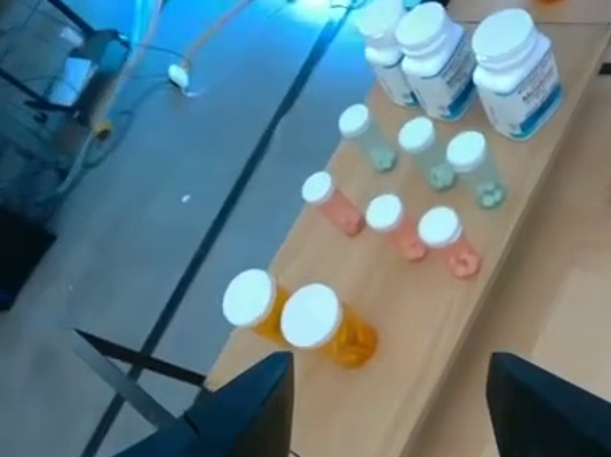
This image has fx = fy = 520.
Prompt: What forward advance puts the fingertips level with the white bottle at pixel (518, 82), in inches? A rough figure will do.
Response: Approximately 11 inches.

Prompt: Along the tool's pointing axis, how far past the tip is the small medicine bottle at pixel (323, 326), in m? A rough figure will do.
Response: Approximately 0.21 metres.

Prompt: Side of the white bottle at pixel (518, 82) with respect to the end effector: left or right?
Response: Right.

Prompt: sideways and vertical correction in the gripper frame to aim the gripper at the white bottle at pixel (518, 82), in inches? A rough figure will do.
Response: Right by 4 inches, up by 3 inches.

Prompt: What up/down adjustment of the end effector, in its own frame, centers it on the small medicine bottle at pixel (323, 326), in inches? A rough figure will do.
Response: Down by 3 inches.

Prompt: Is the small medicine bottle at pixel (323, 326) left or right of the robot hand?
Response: Left.

